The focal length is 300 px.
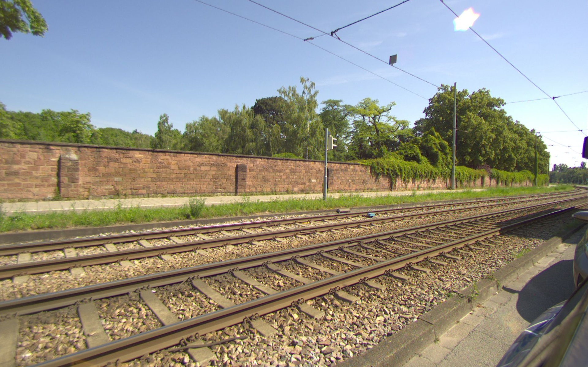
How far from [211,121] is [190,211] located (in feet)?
195

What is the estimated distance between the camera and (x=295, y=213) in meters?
10.7

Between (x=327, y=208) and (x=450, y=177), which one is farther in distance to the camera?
(x=450, y=177)

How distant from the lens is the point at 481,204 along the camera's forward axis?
18512 mm

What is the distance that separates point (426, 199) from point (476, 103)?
38746 mm

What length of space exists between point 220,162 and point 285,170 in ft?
13.9

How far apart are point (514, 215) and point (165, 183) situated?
1509 cm

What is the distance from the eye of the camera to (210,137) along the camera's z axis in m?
70.6

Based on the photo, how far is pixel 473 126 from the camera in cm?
4774

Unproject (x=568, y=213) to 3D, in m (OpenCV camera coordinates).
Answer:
(12.79, 1.49, 13.97)

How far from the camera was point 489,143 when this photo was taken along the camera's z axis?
1764 inches

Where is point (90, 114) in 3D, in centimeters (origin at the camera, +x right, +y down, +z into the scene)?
(-4312, -1358, 6568)

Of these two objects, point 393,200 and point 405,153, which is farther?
point 405,153

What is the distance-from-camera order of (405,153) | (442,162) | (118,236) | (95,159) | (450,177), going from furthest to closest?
(450,177)
(442,162)
(405,153)
(95,159)
(118,236)

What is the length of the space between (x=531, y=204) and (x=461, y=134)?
3165cm

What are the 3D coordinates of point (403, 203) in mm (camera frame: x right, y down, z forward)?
(5713, 1143, 15313)

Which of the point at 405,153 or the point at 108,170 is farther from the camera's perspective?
the point at 405,153

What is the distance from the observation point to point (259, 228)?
27.7ft

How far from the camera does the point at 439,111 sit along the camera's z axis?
54.9 metres

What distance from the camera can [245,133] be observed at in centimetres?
4740

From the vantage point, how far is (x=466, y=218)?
10781 mm

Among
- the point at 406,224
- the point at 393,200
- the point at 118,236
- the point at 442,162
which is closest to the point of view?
the point at 118,236

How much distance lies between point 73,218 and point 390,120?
146 ft
